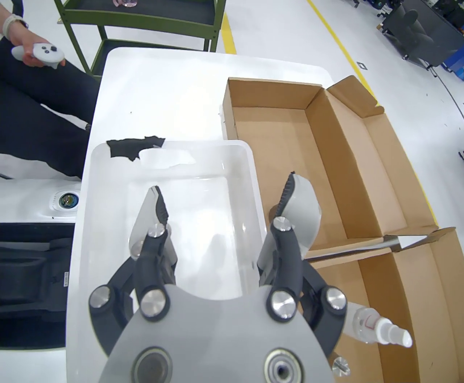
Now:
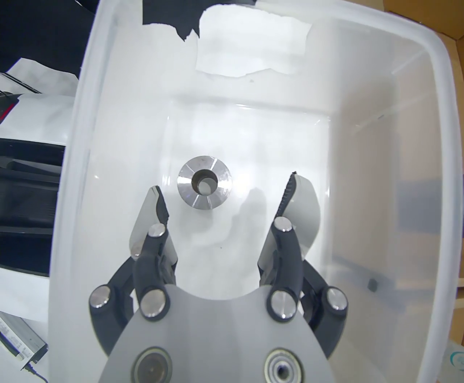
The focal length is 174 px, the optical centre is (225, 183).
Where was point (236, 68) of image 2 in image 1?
[163, 165]
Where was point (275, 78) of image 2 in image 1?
[185, 166]
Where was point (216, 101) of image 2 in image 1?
[157, 179]
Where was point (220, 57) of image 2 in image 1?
[153, 163]
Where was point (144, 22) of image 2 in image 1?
[111, 156]
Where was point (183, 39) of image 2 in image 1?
[132, 161]
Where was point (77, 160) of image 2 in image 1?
[87, 227]
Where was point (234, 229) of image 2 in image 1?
[178, 255]
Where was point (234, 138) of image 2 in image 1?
[171, 198]
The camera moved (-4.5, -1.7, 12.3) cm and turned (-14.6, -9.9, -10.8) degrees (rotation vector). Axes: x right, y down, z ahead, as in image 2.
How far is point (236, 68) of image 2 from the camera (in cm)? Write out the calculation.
Same point in image 1: (163, 165)
Lens distortion: small
Without the rotation = (163, 165) rotated by (14.6, 9.9, 10.8) degrees = (201, 111)
Shift in y = 111 - 68 = 43 px
Pixels from centre = 111 - 183 = -72 px
Depth = (focal length · move down - pixels from centre · move ahead) / shift = (174 · (-1.7) - (-72) · 12.3) / 43 = (-295.8 - (-885.6)) / 43 = 589.8 / 43 = 13.7 cm
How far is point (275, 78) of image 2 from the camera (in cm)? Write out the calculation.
Same point in image 1: (185, 166)
Lens distortion: small
Without the rotation = (185, 166) rotated by (14.6, 9.9, 10.8) degrees = (223, 115)
Shift in x = 223 - 275 = -52 px
Pixels from centre = 223 - 225 = -2 px
Depth = (focal length · move right - pixels from centre · move ahead) / shift = (174 · (-4.5) - (-2) · 12.3) / (-52) = (-783 - (-24.6)) / (-52) = -758.4 / (-52) = 14.6 cm
